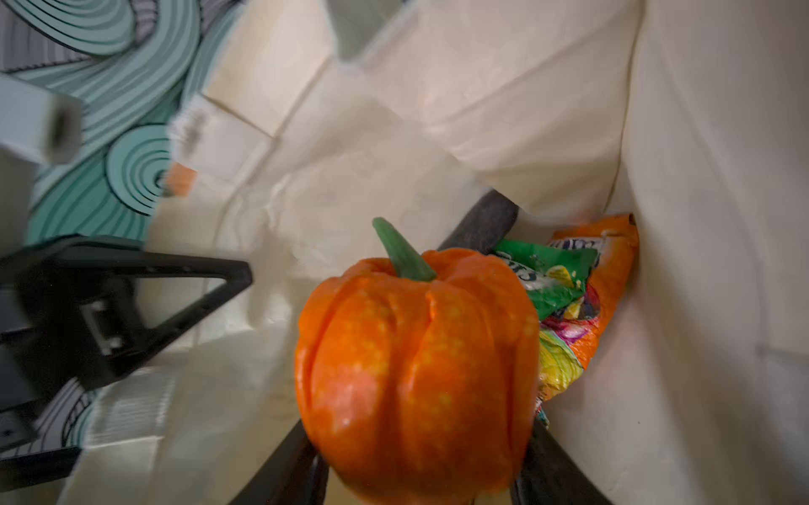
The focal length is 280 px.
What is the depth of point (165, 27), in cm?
36.2
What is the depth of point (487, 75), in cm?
10.0
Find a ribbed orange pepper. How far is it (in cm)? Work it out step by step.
Position in the image: (417, 356)
Edge pixels: (295, 352), (537, 376)
Span in the image = sqrt((537 - 295)^2 + (376 - 352)^2) = 243 px
Actual span ≈ 5.9 cm
Depth = focal length * actual span / span in the image = 280 * 5.9 / 243 = 6.8 cm
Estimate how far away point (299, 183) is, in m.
0.177
